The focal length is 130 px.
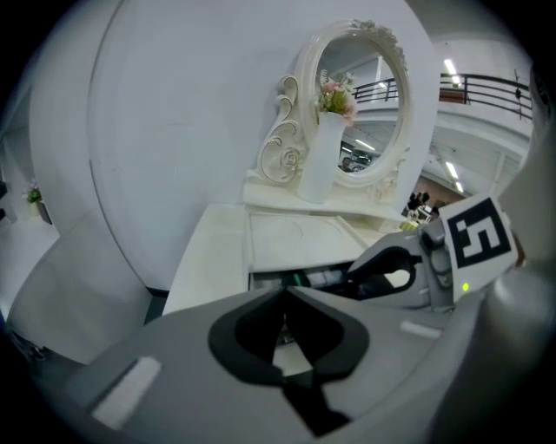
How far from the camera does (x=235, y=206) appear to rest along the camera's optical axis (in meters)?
0.421

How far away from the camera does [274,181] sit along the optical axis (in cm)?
39.2

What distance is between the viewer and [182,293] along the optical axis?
0.165m

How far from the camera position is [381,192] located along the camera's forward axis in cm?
51.8

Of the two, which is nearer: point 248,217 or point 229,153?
point 248,217

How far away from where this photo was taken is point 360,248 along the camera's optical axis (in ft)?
0.789

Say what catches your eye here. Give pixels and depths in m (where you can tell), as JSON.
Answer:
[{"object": "white vase", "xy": [319, 165], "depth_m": 0.310}, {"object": "oval mirror", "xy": [369, 94]}]

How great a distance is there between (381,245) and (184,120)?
1.773ft

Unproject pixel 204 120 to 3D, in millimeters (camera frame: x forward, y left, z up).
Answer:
(285, 216, 290)

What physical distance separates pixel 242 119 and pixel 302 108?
0.553 ft

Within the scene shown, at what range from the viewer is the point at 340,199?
469mm

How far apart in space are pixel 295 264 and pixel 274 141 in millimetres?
326

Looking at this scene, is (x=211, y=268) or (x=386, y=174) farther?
(x=386, y=174)

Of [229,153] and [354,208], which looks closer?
[229,153]

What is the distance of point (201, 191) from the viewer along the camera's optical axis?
38.8cm

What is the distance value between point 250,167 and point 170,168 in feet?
0.863

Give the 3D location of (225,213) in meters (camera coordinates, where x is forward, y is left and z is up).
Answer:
(0.378, 0.167, 0.025)

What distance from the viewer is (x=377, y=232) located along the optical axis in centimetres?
49.9
